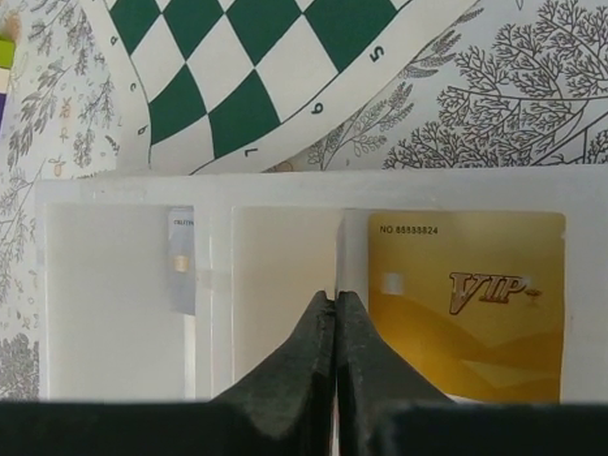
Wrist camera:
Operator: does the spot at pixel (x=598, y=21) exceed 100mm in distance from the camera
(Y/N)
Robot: Y
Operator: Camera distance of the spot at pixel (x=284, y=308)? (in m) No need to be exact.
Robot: Roughly 0.20m.
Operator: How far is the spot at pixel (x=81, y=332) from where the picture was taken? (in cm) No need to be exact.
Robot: 27cm from the camera.
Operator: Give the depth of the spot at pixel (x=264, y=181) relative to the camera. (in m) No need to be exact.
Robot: Somewhere near 0.17m.
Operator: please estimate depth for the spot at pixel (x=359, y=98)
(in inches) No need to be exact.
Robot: The depth is 9in.
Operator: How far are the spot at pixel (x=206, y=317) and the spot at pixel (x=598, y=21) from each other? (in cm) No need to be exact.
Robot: Around 16cm.
